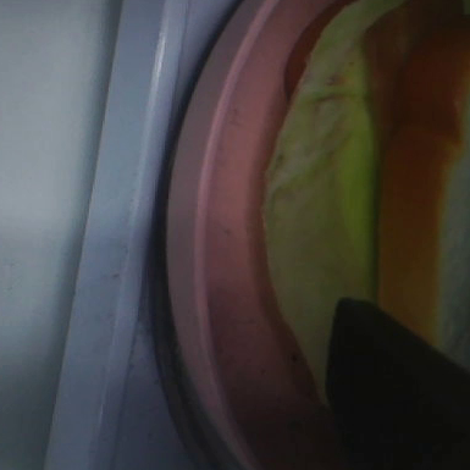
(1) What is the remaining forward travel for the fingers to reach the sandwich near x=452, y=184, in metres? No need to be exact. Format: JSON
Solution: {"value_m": 0.07}
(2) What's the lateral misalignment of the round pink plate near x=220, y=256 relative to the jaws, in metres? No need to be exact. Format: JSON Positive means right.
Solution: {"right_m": 0.02}
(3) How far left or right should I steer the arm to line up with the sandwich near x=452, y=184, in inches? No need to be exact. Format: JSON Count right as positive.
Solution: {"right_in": 4}
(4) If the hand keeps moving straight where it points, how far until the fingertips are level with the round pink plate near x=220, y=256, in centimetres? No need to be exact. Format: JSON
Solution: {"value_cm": 7}
